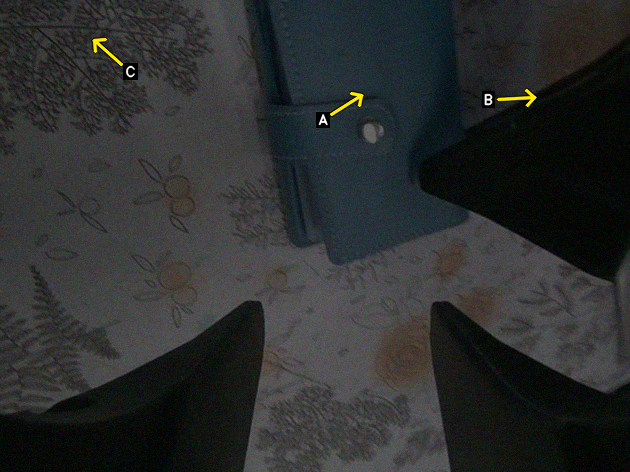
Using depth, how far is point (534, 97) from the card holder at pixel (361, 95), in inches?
Looks like 2.4 inches.
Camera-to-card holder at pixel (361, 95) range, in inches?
I'd estimate 7.5 inches.
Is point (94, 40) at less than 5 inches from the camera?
nope
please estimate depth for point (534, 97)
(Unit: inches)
Roughly 6.6 inches.
